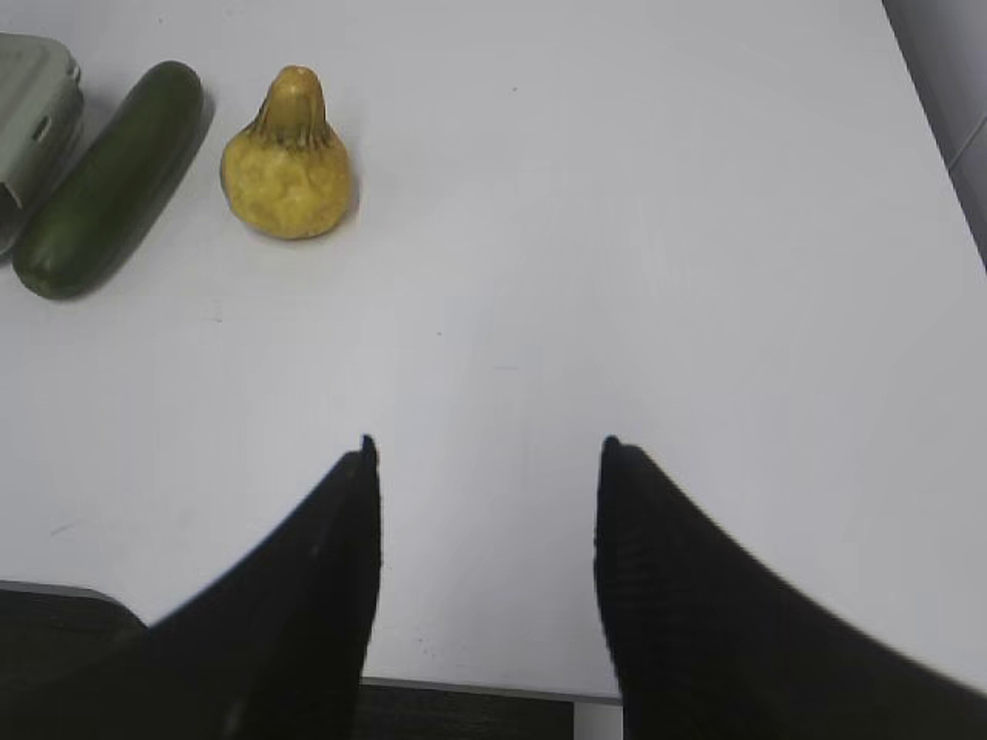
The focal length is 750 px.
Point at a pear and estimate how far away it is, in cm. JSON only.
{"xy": [289, 156], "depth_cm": 38.4}
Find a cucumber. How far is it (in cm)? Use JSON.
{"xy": [110, 184], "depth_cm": 39.6}
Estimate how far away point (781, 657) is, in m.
0.07
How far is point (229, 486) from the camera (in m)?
0.35
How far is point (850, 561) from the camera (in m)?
0.34
